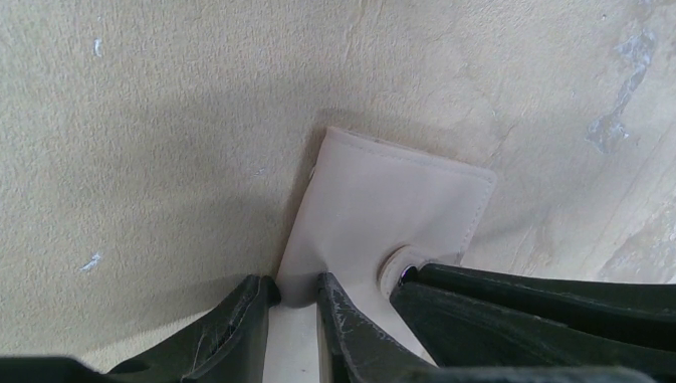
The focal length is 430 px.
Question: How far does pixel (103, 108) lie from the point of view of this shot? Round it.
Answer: 0.11 metres.

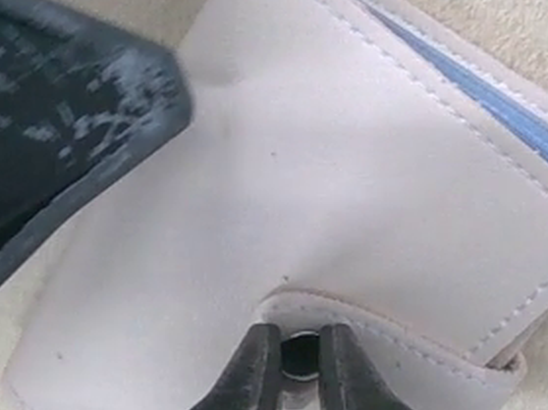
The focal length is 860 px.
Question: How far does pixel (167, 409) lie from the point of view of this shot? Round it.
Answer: 0.18 metres.

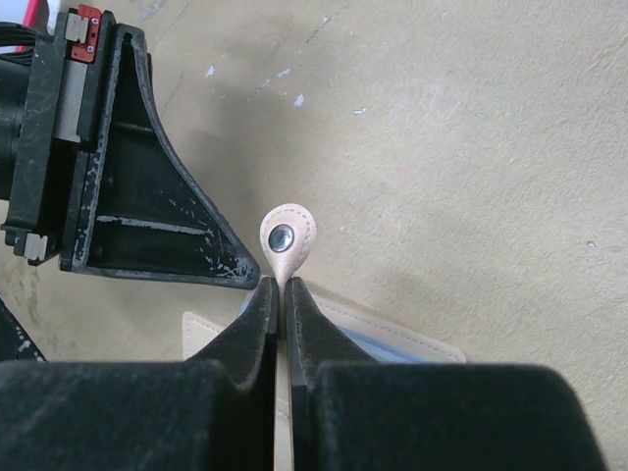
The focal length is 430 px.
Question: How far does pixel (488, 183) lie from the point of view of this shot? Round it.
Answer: 0.19 metres.

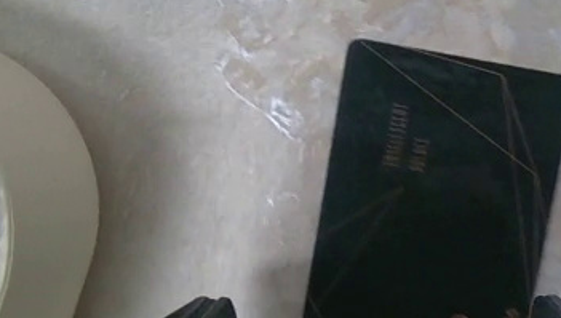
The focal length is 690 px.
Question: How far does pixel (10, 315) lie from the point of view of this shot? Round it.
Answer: 0.14 metres.

